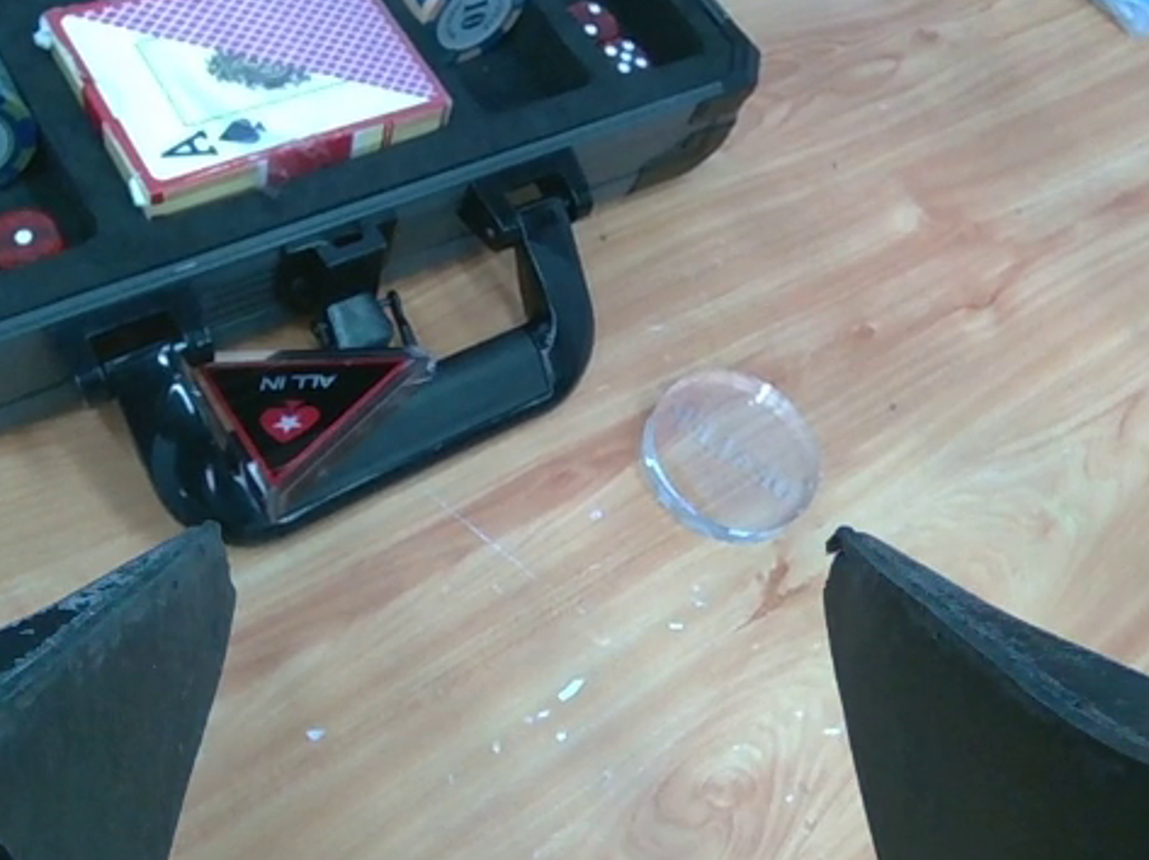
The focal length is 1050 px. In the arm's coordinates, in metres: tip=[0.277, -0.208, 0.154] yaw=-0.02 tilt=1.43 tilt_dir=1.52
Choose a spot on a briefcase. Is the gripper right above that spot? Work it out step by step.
Briefcase: at (52, 287)
Going straight down, the gripper lands at: (406, 776)
Offset right in the picture ≈ -0.099 m
Offset up in the picture ≈ 0.094 m
Picture right, in the arm's axes = (cos(yaw), sin(yaw)) = (cos(-0.02), sin(-0.02)) = (1.000, -0.020)
Picture up, in the arm's axes = (-sin(yaw), cos(yaw)) = (0.020, 1.000)
Move = offset right × picture right + offset up × picture up = -0.099 × (1.000, -0.020) + 0.094 × (0.020, 1.000) = (-0.097, 0.096) m
Goal = tip + move = (0.277, -0.208) + (-0.097, 0.096) = (0.180, -0.112) m
Length of the move = √((-0.097)² + 0.096²) = 0.136 m
Lined up (within 0.02 m)? 0.136 ≥ 0.02, so no
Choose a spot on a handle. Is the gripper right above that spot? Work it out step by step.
Handle: at (494, 385)
Going straight down, the gripper lands at: (406, 776)
Offset right in the picture ≈ 0.014 m
Offset up in the picture ≈ 0.104 m
Picture right, in the arm's axes = (cos(yaw), sin(yaw)) = (cos(-0.02), sin(-0.02)) = (1.000, -0.020)
Picture up, in the arm's axes = (-sin(yaw), cos(yaw)) = (0.020, 1.000)
Move = offset right × picture right + offset up × picture up = 0.014 × (1.000, -0.020) + 0.104 × (0.020, 1.000) = (0.016, 0.104) m
Goal = tip + move = (0.277, -0.208) + (0.016, 0.104) = (0.293, -0.104) m
Length of the move = √(0.016² + 0.104²) = 0.105 m
Lined up (within 0.02 m)? 0.105 ≥ 0.02, so no
